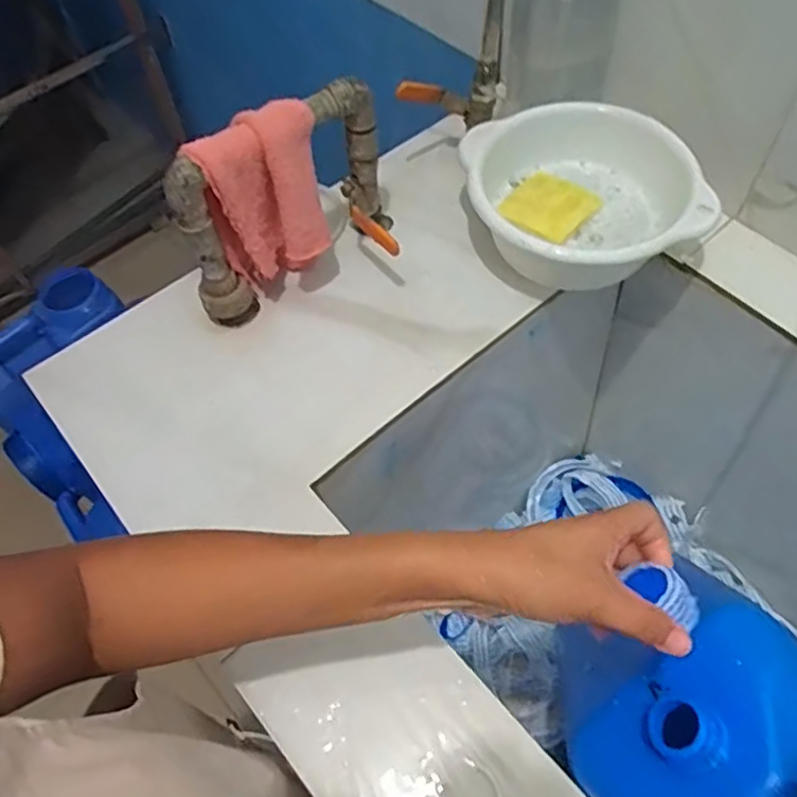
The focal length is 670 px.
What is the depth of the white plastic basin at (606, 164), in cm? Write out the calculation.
Edges: (468, 201), (720, 201)
Actual span ≈ 23.9 cm
Span in the image = 720 - 468 = 252 px
Depth = focal length · actual span / span in the image = 670 · 23.9 / 252 = 63.5 cm
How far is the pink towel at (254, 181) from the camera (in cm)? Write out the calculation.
Edges: (236, 115), (306, 268)
Actual span ≈ 14.8 cm
Span in the image = √((306 - 236)² + (268 - 115)²) = 168 px
Depth = focal length · actual span / span in the image = 670 · 14.8 / 168 = 59.0 cm
